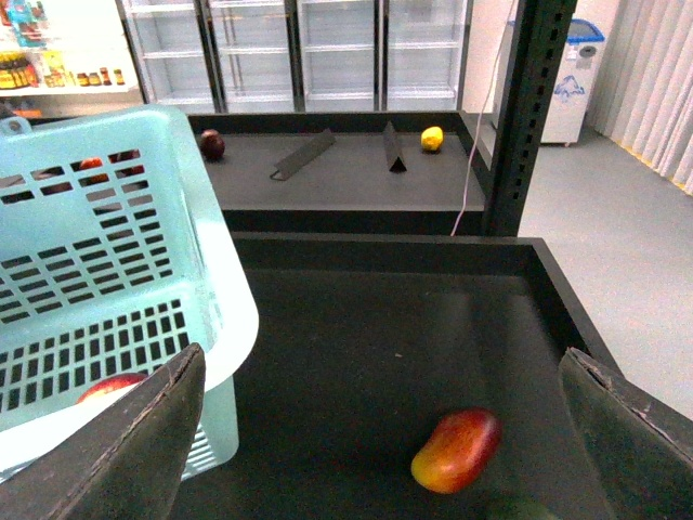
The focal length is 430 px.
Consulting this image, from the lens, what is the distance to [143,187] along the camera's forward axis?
41.7 centimetres

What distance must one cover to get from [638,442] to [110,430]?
91mm

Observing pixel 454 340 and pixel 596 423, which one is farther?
pixel 454 340

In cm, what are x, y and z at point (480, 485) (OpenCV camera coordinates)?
(14.8, 24.4, 47.4)

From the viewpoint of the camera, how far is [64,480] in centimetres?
6.1

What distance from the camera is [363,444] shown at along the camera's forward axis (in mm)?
520

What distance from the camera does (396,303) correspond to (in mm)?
746

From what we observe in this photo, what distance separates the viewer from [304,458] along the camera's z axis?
0.507 m

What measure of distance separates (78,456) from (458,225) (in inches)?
33.82

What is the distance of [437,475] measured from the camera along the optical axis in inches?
17.68

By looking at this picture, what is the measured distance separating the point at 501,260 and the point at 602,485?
74.3cm

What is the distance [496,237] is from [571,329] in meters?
0.231

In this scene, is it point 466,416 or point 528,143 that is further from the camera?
point 528,143

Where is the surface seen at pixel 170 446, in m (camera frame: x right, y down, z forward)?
(-0.034, 0.035, 0.083)

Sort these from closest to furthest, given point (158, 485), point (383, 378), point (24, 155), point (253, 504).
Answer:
point (158, 485) < point (24, 155) < point (253, 504) < point (383, 378)

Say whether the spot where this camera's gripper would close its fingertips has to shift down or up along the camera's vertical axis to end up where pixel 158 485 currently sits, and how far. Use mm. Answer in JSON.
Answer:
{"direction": "down", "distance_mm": 19}

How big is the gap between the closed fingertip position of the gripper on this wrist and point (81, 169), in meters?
0.400

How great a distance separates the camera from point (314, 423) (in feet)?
1.797

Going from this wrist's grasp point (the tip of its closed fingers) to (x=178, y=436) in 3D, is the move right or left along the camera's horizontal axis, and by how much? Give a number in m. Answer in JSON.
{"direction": "left", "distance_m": 0.042}

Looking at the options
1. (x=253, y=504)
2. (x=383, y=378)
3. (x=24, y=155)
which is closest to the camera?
(x=24, y=155)

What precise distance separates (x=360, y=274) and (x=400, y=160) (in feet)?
1.737

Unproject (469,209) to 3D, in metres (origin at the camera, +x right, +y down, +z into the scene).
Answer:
(0.244, -0.111, 0.860)

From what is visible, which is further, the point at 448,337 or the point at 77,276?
the point at 448,337

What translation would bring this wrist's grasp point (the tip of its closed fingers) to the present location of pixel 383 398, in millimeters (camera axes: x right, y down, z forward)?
(42, 156, 479)

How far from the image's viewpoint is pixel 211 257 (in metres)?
0.249

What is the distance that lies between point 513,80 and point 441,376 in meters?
0.469

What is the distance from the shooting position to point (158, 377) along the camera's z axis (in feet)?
0.275
